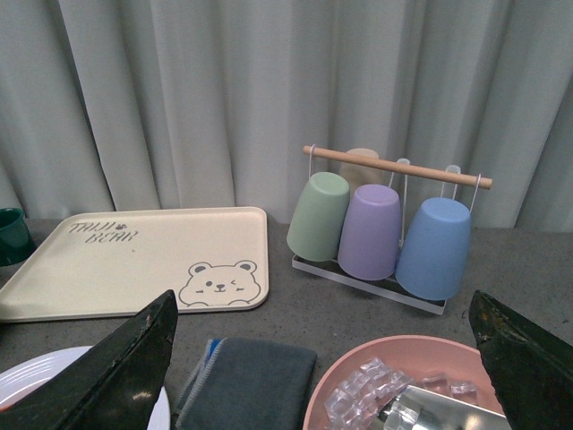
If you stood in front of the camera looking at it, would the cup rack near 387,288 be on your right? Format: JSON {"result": "no"}
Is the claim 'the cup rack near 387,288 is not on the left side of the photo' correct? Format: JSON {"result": "yes"}
